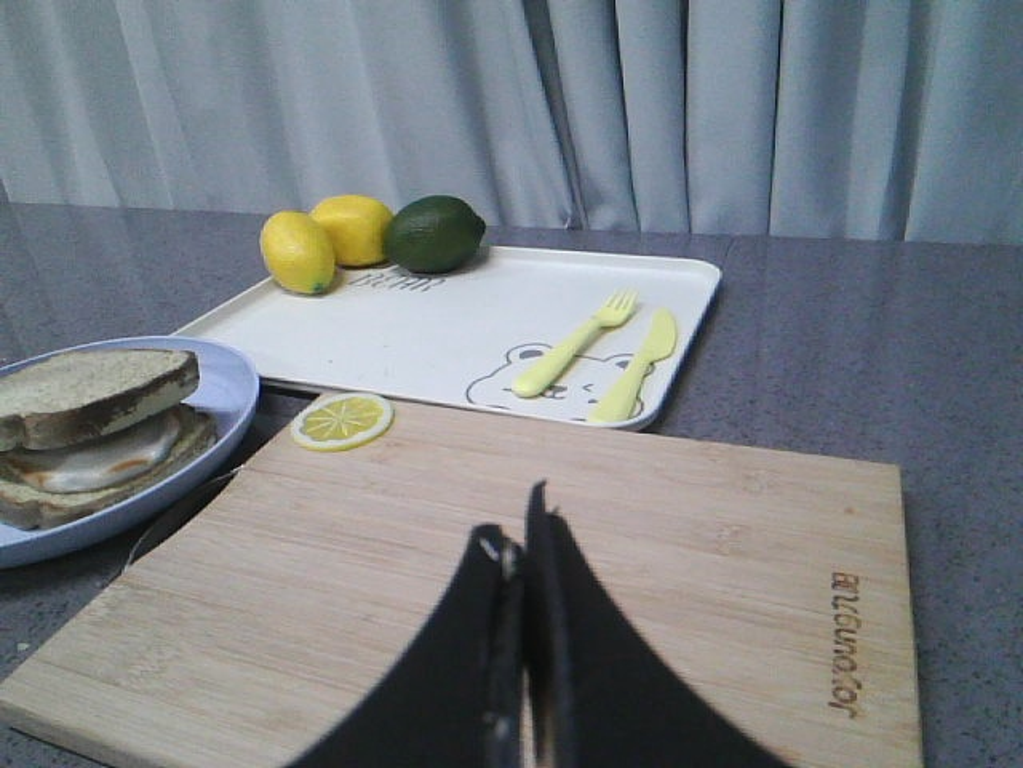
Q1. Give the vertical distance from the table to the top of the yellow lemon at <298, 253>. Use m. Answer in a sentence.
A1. It reaches 0.060 m.

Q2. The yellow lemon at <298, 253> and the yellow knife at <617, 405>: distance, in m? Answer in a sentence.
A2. I'd say 0.325 m.

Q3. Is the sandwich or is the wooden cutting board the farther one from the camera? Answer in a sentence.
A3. I think the sandwich.

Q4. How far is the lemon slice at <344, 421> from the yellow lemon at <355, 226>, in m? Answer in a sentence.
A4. My estimate is 0.293 m.

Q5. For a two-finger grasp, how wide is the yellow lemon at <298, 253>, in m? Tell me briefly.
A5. Looks like 0.058 m.

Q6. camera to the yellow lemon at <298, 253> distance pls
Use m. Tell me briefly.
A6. 0.654 m, roughly.

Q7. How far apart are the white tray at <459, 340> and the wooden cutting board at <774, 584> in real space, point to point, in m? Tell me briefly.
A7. About 0.312 m apart.

